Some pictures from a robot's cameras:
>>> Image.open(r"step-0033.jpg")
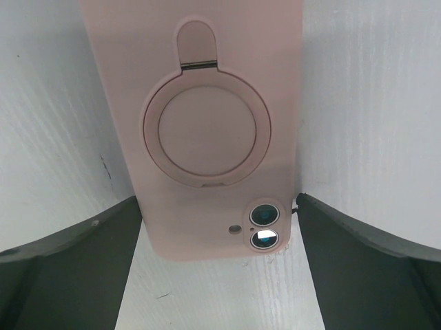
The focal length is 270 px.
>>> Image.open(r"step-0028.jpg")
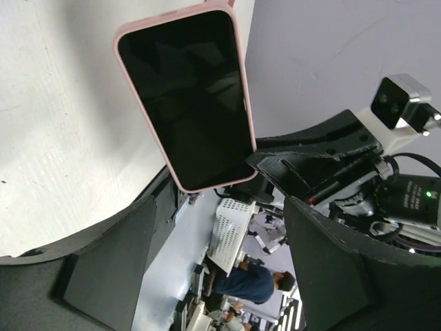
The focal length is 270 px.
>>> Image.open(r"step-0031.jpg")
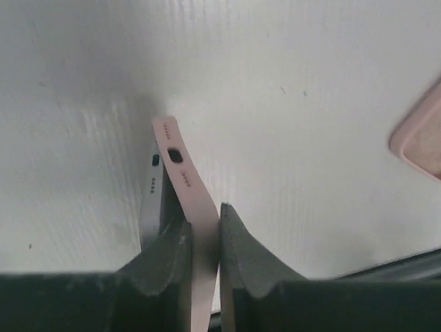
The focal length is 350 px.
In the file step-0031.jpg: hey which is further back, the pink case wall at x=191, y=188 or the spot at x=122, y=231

the spot at x=122, y=231

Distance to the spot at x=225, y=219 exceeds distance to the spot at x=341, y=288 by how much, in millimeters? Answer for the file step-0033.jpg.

48 mm

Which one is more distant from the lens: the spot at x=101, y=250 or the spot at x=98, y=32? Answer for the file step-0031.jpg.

the spot at x=101, y=250

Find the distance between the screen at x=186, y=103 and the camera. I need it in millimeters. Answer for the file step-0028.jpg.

200 mm

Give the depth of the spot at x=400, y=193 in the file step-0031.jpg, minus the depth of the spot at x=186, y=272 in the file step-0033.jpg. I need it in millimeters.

106 mm

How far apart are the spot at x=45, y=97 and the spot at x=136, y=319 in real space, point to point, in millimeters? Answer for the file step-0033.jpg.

176 mm

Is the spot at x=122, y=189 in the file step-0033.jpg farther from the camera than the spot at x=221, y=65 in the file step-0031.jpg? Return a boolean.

false

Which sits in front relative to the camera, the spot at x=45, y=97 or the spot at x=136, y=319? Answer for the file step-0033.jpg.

the spot at x=45, y=97

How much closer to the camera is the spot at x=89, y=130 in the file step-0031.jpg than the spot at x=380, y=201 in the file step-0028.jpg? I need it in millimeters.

116 mm

